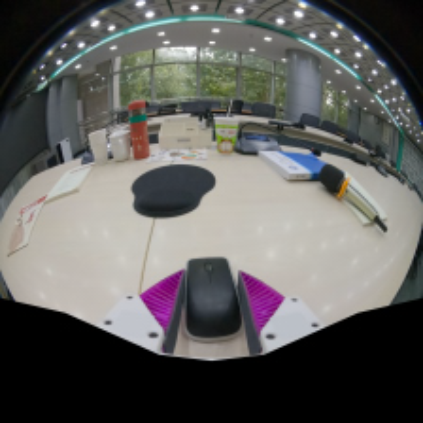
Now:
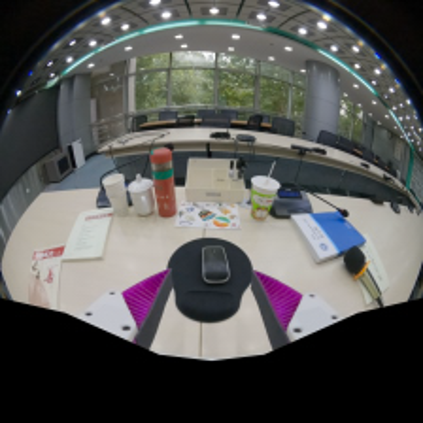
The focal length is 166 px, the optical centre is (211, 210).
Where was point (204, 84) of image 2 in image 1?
[188, 80]
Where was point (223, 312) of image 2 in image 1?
[181, 204]
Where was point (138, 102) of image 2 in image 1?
[123, 101]
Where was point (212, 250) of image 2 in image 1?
[176, 167]
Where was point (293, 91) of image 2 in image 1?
[276, 81]
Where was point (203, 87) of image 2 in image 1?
[186, 84]
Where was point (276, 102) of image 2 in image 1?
[260, 94]
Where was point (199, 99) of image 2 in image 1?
[183, 95]
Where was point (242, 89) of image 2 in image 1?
[226, 83]
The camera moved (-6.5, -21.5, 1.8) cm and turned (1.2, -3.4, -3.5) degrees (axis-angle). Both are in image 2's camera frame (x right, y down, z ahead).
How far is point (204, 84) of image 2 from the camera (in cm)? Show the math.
Match in image 1: (188, 80)
Lens distortion: too large to triangulate
Depth by eye: about 381.9 cm
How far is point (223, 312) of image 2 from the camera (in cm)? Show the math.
Match in image 1: (181, 204)
Lens distortion: too large to triangulate
Depth by eye: about 29.1 cm
